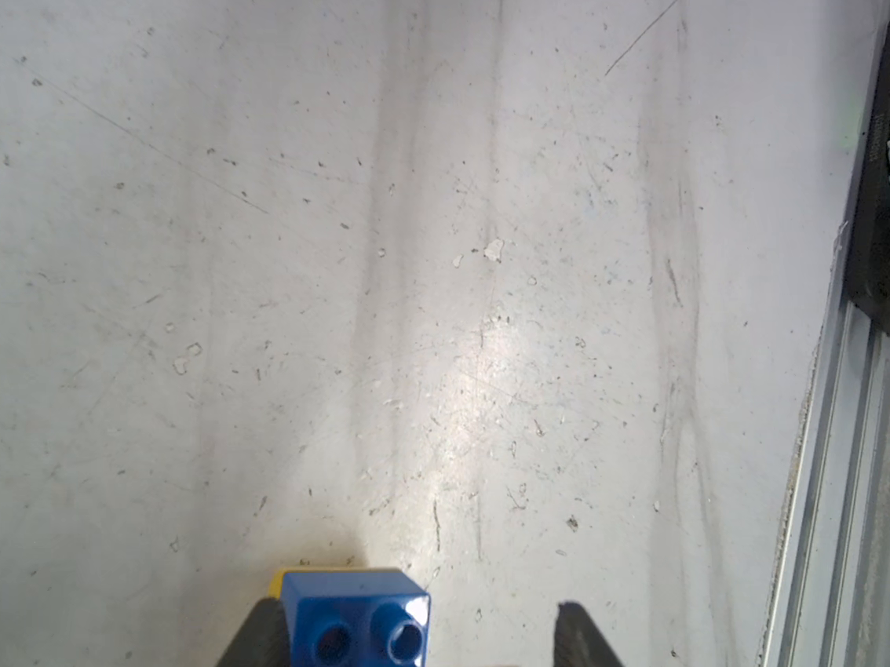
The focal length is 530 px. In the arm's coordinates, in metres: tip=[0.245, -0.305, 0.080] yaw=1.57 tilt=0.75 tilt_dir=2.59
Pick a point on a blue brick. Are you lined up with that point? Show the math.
Blue brick: pixel (358, 615)
Where the gripper would land, going straight down: (429, 628)
Gap right in the picture ≈ -0.004 m
Gap up in the picture ≈ -0.006 m, ignoring height (the point only appears above the landing spot because of the viewpoint)
Picture right, in the arm's axes = (cos(yaw), sin(yaw)) = (cos(1.57), sin(1.57)) = (0.001, 1.000)
Picture up, in the arm's axes = (-sin(yaw), cos(yaw)) = (-1.000, 0.001)
Move = gap right * picture right + gap up * picture up = -0.004 * (0.001, 1.000) + (-0.006) * (-1.000, 0.001) = (0.006, -0.004) m
Goal = tip + move = (0.245, -0.305) + (0.006, -0.004) = (0.251, -0.309) m
Distance to move = sqrt(0.006^2 + (-0.004)^2) = 0.007 m
Lined up (within 0.02 m)? 0.007 < 0.02, so yes
